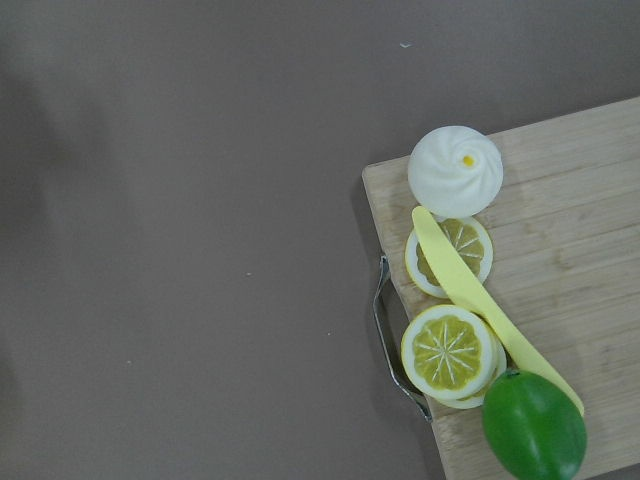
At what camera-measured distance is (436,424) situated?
30.7 centimetres

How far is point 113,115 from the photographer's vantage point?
1.089ft

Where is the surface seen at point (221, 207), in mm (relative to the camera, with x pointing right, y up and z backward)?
(-70, 25, -329)

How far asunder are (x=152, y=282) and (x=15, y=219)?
107 mm

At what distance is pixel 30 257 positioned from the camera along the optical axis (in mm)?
325

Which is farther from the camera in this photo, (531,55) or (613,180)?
(531,55)

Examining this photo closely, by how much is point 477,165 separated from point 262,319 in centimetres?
17.4

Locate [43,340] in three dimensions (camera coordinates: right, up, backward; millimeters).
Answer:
(-192, -68, -322)

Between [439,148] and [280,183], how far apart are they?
0.11 metres

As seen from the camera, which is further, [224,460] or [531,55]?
[531,55]

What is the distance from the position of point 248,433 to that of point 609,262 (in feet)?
0.90

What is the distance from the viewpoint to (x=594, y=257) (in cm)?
31.5

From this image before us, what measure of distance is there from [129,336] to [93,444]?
3.03 inches

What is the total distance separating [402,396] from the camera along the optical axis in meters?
0.32

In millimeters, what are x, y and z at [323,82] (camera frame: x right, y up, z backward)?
(2, 116, -336)

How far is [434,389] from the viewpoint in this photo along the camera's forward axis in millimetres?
292

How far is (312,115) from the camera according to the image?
13.18 inches

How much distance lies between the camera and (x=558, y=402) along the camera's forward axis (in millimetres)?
267

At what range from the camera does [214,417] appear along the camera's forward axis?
1.051 ft

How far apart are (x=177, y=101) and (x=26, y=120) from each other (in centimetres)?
10.8
